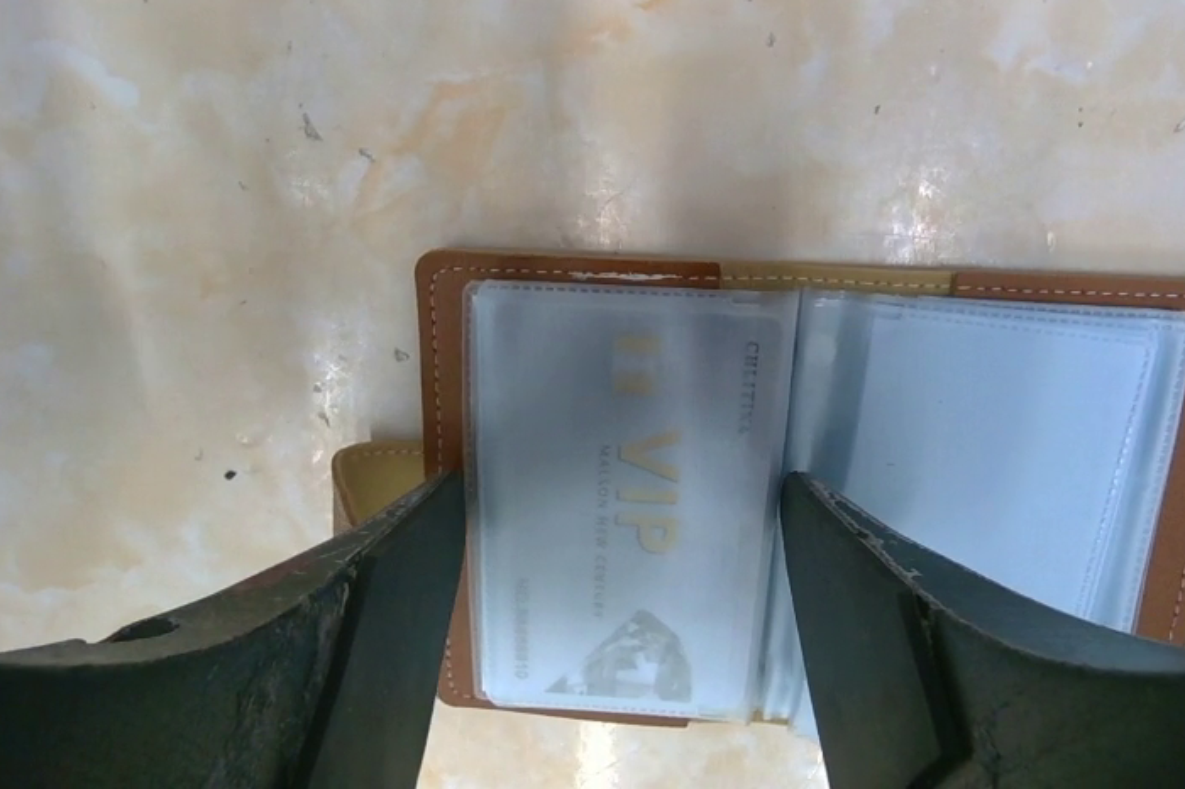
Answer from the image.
How wide is the pale credit card, so I know how far to open the claw?
59mm
What's the distance from my viewpoint to the pale credit card?
138mm
Estimate the physical length of the pale credit card from the picture.
87mm
